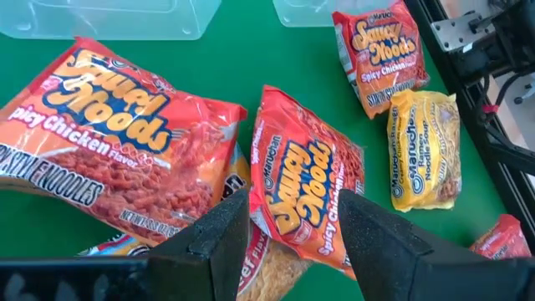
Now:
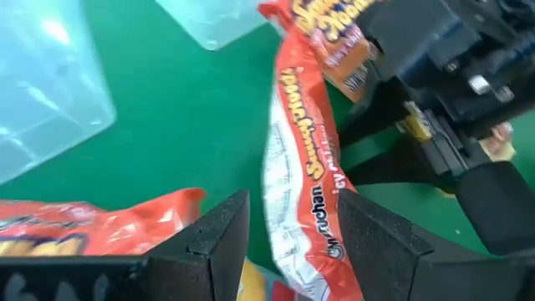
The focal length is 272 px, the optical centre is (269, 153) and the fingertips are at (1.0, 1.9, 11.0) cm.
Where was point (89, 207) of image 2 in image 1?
[169, 85]
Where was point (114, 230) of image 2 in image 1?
[189, 105]
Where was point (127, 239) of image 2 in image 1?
[195, 115]
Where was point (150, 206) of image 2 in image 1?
[214, 104]
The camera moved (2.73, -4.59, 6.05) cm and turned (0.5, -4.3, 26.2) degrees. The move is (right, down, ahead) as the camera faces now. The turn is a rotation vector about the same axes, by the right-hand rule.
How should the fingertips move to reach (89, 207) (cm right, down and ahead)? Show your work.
In image 1: (169, 85)
Lens distortion: small
Without the rotation = (169, 85) rotated by (-0.5, 4.3, -26.2) degrees = (173, 134)
Disparity in x = 173 - 89 = 84 px
Pixels from centre = 173 - 269 = -96 px
Depth = (focal length * move right - pixels from centre * move ahead) / disparity = (272 * 2.73 - (-96) * 6.05) / 84 = (742.56 - (-580.8)) / 84 = 1323.36 / 84 = 15.8 cm
Right of the camera = (x - centre x) * depth / focal length = (89 - 269) * 15.8 / 272 = -10.5 cm
Down from the camera = (y - centre y) * depth / focal length = (207 - 153) * 15.8 / 272 = 3.1 cm
Offset = (right, down, depth) - fingertips = (-10.5, 3.1, 15.8) - (1.0, 1.9, 11.0) = (-11.5, 1.2, 4.8) cm
Between the fingers? no
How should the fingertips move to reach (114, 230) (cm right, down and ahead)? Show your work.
In image 1: (189, 105)
Lens distortion: small
Without the rotation = (189, 105) rotated by (-0.5, 4.3, -26.2) degrees = (198, 143)
Disparity in y = 143 - 230 = -87 px
Pixels from centre = 143 - 153 = -10 px
Depth = (focal length * move down - pixels from centre * move ahead) / disparity = (272 * (-4.59) - (-10) * 6.05) / (-87) = (-1248.48 - (-60.5)) / (-87) = -1187.98 / (-87) = 13.7 cm
Right of the camera = (x - centre x) * depth / focal length = (114 - 269) * 13.7 / 272 = -7.8 cm
Down from the camera = (y - centre y) * depth / focal length = (230 - 153) * 13.7 / 272 = 3.9 cm
Offset = (right, down, depth) - fingertips = (-7.8, 3.9, 13.7) - (1.0, 1.9, 11.0) = (-8.8, 2.0, 2.7) cm
Between the fingers? no
